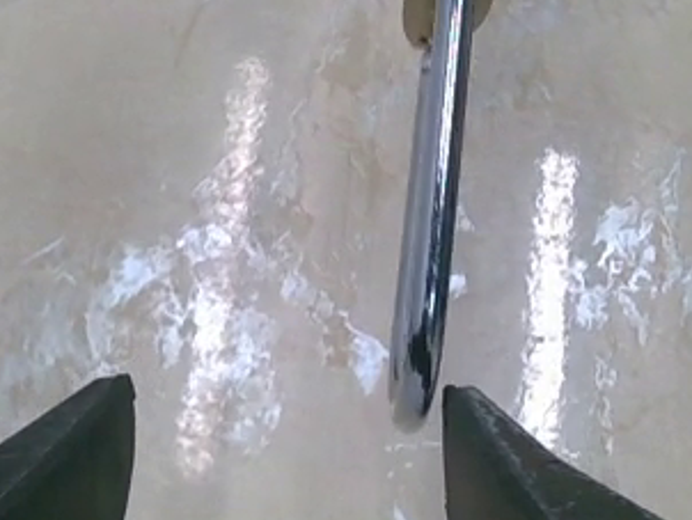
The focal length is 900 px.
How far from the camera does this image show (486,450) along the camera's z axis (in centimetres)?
11.1

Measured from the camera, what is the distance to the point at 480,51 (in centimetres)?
39.2

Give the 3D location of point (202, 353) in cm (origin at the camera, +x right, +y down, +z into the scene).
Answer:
(-5.7, 3.8, 35.7)

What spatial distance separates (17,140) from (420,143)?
0.869 ft

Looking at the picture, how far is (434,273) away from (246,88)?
246 mm

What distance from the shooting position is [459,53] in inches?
6.16

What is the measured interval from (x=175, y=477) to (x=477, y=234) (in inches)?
6.15

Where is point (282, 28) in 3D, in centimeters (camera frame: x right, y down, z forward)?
(-2.8, -10.2, 39.2)

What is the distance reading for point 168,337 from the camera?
0.36m

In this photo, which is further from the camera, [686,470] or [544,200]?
[544,200]

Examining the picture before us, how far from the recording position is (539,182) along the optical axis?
0.38m

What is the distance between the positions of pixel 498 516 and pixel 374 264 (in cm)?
26.8

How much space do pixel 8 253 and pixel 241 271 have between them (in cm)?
9.6

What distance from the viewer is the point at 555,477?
10.2 cm

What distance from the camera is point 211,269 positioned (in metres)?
0.37

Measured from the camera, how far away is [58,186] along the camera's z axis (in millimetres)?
372

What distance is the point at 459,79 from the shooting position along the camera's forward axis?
15.8 cm

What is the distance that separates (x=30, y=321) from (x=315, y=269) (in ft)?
0.38

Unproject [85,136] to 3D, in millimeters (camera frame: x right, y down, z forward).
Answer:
(-110, -52, 377)

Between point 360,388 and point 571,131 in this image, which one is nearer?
point 360,388

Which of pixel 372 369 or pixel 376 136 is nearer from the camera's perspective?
pixel 372 369
